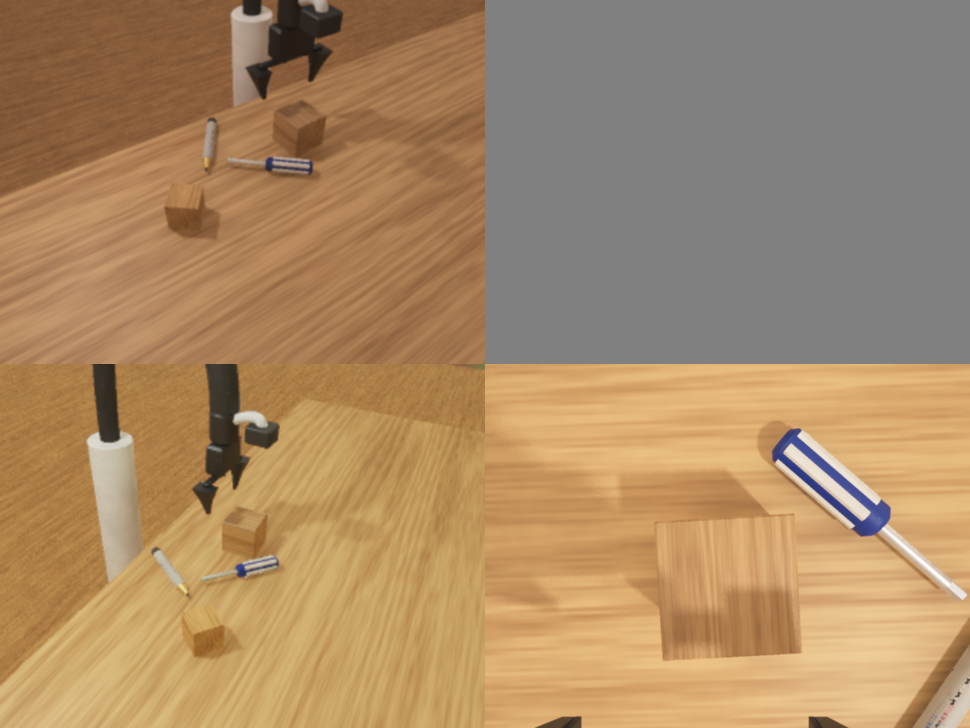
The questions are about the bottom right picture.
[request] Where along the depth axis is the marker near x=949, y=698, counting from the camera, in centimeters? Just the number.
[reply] 16.4
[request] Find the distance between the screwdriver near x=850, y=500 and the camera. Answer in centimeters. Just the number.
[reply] 15.4
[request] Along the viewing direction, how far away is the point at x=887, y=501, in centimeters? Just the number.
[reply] 17.4
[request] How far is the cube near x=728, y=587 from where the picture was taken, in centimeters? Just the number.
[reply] 12.4
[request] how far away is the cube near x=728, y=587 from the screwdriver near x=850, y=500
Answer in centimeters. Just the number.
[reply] 7.2
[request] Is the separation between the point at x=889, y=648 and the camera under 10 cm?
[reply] no
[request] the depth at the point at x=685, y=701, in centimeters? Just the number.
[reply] 17.7
